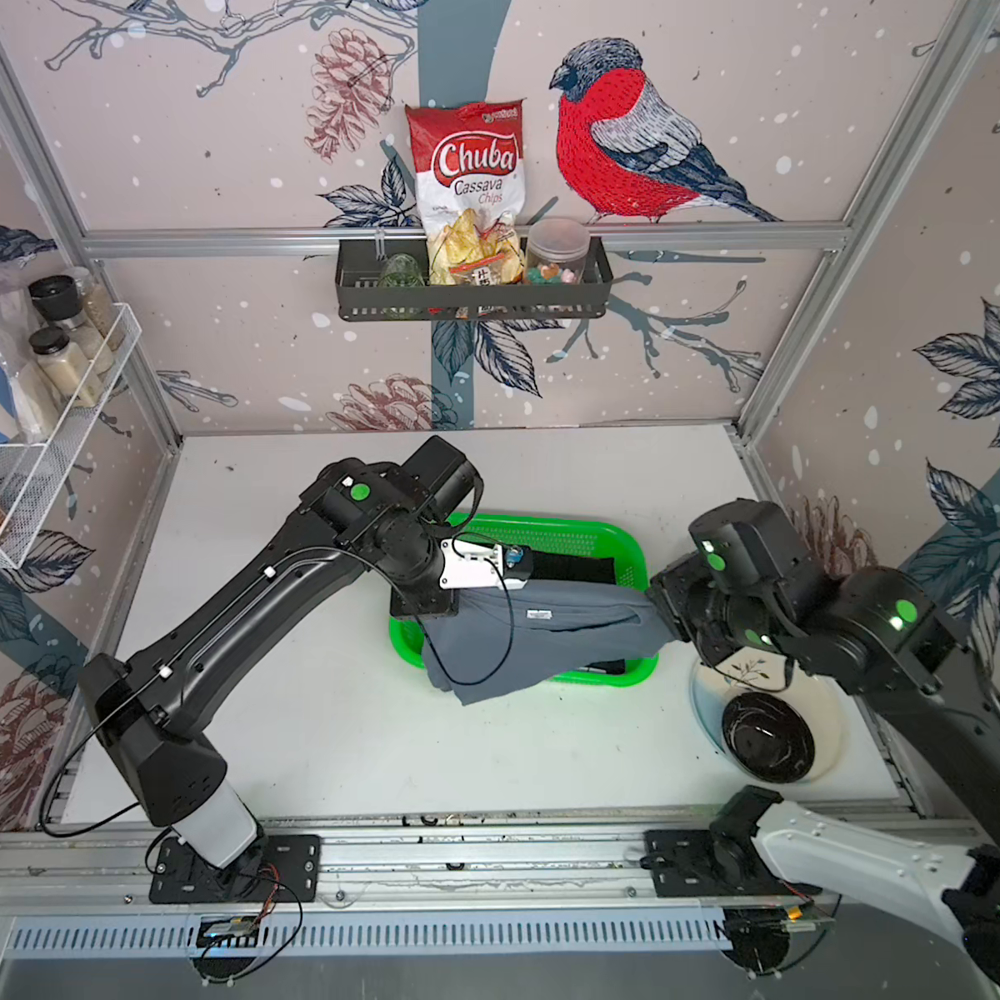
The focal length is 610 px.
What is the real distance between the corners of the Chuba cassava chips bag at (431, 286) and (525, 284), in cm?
14.3
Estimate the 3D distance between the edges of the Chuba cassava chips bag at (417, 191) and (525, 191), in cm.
16.6
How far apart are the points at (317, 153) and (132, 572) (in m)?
0.765
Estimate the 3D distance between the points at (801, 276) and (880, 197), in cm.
17.6
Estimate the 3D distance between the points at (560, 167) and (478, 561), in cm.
64.6
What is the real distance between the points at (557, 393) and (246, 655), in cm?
94.0
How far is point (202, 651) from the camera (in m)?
0.430
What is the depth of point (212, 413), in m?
1.240
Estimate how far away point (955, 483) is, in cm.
78.7
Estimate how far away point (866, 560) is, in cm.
95.2
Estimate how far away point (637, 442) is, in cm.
122.9
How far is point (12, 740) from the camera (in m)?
0.813
